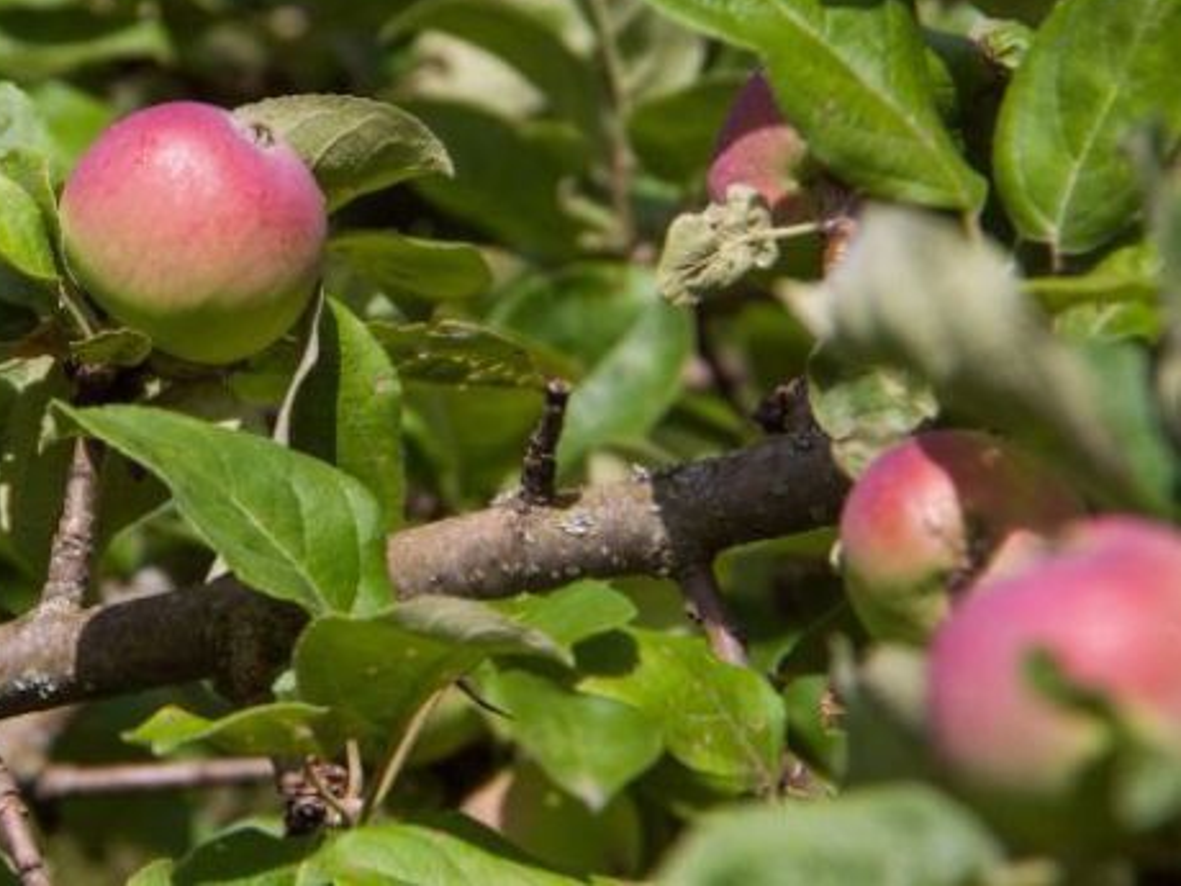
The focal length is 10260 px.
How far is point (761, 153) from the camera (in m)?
2.136
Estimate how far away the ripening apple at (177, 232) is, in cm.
210.7
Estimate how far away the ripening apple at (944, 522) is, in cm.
198.5
